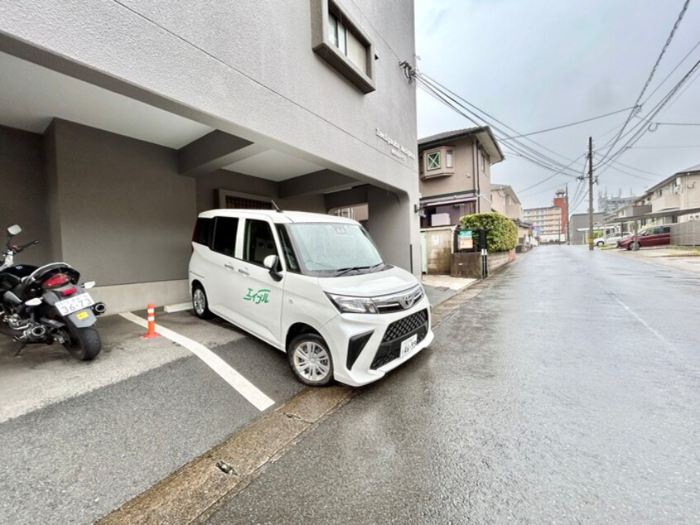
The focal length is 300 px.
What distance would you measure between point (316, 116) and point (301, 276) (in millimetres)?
3534

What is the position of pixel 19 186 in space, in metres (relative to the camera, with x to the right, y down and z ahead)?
(-5.60, -1.29, 5.04)

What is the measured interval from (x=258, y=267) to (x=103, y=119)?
3.84m

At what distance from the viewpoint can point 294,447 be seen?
7.59ft

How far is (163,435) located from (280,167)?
20.5ft

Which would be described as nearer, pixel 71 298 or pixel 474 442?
pixel 474 442

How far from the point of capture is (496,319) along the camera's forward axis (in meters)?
5.93

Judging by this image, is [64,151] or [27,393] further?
[64,151]

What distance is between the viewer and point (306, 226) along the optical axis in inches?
149

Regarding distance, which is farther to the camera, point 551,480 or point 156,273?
point 156,273

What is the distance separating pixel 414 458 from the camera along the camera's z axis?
216 centimetres

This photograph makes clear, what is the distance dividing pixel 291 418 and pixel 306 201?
8299 mm

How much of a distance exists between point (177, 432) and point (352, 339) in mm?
1623

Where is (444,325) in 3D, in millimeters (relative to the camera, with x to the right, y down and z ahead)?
(1790, 1184, 5661)

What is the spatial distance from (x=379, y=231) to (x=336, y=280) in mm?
6699

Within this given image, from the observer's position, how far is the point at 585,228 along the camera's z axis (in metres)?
60.3

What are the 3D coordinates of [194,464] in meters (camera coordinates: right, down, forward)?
(-1.12, 1.45, 2.14)

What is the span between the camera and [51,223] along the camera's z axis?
519cm

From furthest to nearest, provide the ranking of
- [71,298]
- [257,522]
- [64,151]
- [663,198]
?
[663,198] → [64,151] → [71,298] → [257,522]

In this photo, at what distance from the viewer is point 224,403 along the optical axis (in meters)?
2.85

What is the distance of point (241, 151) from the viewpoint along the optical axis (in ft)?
16.8

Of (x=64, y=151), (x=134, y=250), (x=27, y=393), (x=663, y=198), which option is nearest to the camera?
(x=27, y=393)

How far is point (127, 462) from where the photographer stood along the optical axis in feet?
6.88
